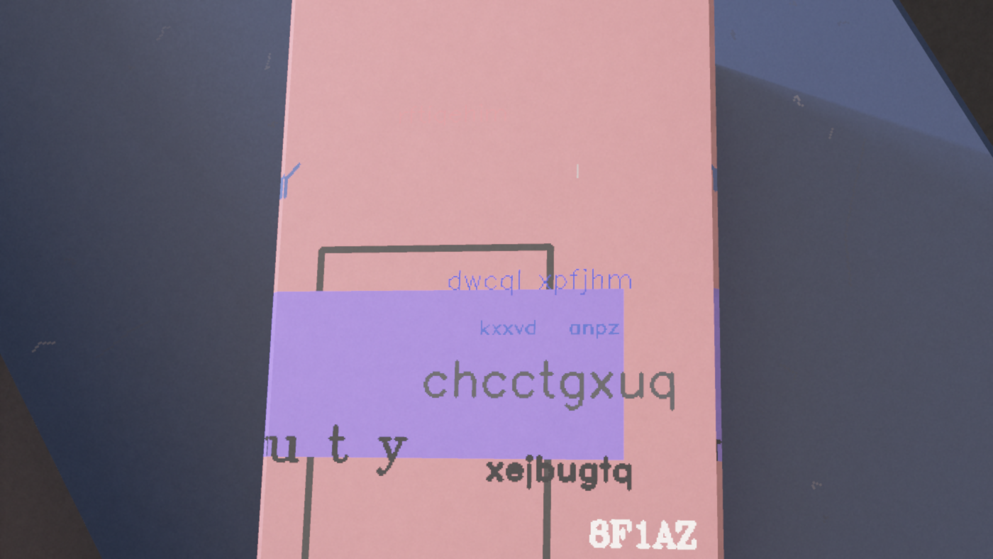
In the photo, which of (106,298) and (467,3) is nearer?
(467,3)

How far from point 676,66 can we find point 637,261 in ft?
0.098

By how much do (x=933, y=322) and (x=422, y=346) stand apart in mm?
117

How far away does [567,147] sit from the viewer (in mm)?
187

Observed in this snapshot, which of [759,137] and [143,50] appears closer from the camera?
[759,137]

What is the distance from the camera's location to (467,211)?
0.614 ft

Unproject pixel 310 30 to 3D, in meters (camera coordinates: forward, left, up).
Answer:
(0.197, 0.029, 0.038)

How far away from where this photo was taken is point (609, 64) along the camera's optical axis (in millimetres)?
189

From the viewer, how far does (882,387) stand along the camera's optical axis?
9.80 inches

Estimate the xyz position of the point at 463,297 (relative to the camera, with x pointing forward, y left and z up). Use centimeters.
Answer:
(18.4, 0.5, -0.3)

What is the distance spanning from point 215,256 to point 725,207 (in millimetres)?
108

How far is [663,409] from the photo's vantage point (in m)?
0.177

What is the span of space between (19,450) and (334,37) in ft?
0.383

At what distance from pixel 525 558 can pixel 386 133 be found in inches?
2.58

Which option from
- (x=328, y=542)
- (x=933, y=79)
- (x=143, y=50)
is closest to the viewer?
(x=328, y=542)

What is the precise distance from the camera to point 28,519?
0.241 m

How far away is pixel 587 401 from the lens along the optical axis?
0.585ft

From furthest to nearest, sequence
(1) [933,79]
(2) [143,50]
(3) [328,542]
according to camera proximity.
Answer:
(2) [143,50], (1) [933,79], (3) [328,542]

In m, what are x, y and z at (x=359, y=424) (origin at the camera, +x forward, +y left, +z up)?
(0.182, 0.020, -0.021)

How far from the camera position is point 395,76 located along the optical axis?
194mm

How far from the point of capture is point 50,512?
253 mm

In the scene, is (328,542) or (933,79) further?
(933,79)

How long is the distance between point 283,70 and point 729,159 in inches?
3.90
